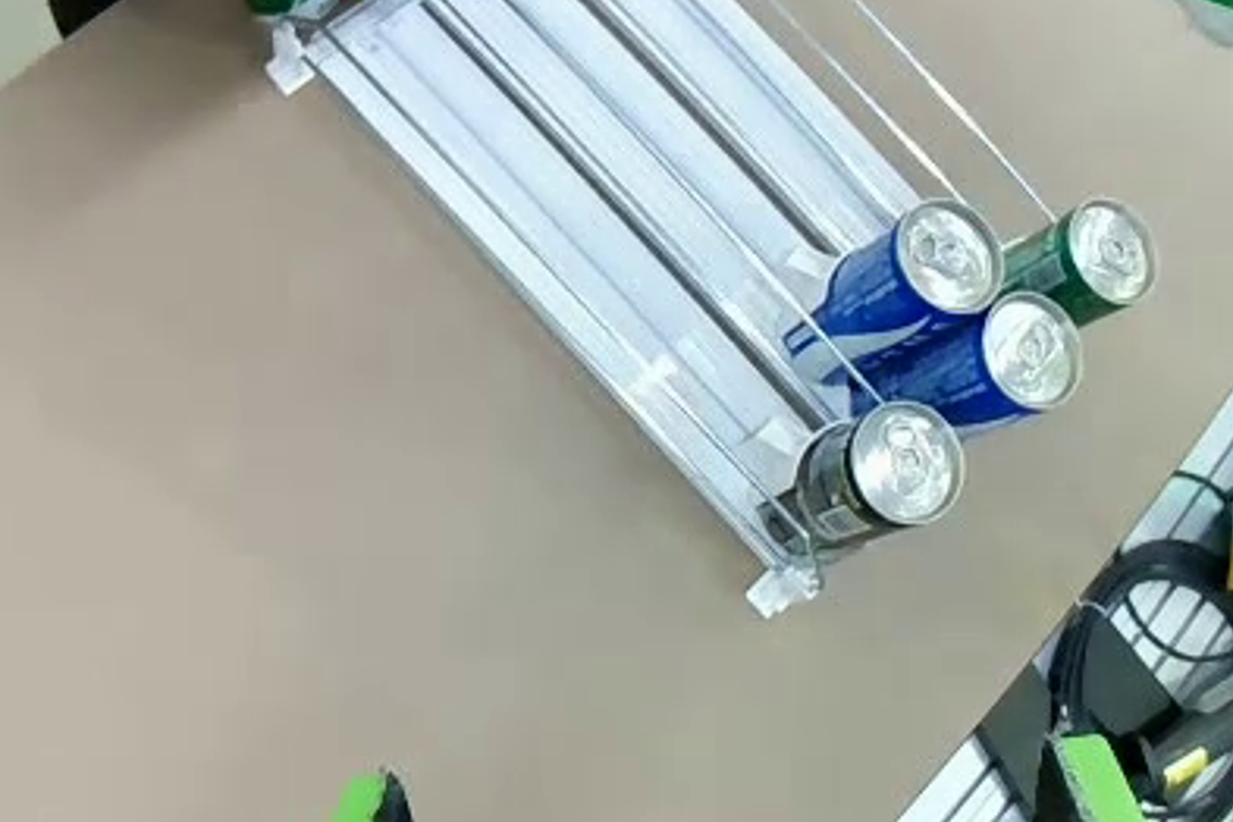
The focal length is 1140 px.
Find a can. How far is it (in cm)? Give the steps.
Position in the image: (1090, 265)
Edge pixels: (1057, 223), (1104, 316)
Size in pixels = √((1104 − 1057)² + (316 − 223)²) = 104 px
Physical size ≈ 4.7 cm
Depth = focal length × physical size ÷ size in pixels = 1140 × 4.7 ÷ 104 = 51.5 cm
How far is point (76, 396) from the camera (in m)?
0.497
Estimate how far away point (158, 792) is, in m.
0.479
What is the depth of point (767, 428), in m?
0.571
